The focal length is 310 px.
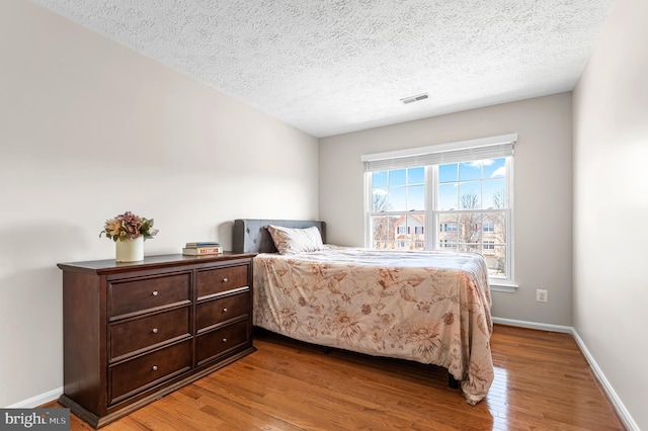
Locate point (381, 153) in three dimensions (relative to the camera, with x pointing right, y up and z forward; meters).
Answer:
(0.76, 0.83, 4.13)

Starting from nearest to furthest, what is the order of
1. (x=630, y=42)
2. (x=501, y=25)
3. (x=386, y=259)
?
1. (x=630, y=42)
2. (x=501, y=25)
3. (x=386, y=259)

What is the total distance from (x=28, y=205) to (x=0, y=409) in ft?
3.62

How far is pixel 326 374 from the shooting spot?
2227 millimetres

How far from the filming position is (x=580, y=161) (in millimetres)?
2727

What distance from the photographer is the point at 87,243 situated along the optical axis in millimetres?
2062

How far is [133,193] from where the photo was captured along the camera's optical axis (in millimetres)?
2346

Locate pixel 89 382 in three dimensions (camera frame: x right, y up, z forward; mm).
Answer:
(-1290, -922, 1714)

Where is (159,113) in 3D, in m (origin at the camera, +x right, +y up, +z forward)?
(-1.34, 0.83, 2.53)

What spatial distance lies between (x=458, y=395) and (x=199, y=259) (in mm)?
1910

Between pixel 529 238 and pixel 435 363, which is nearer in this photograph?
pixel 435 363

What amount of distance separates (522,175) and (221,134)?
3.14 m

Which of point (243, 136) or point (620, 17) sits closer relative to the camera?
point (620, 17)

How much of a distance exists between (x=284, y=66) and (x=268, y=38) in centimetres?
38

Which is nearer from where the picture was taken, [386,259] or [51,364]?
[51,364]

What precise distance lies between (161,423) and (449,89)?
134 inches

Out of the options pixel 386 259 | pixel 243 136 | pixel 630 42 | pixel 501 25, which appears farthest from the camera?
pixel 243 136

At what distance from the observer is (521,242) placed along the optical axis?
10.8 feet

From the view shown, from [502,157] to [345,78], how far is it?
1.96 meters

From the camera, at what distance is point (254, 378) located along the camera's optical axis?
2.15 meters

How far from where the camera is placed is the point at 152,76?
248 centimetres

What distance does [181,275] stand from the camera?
81.9 inches

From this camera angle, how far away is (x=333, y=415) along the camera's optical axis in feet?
5.71
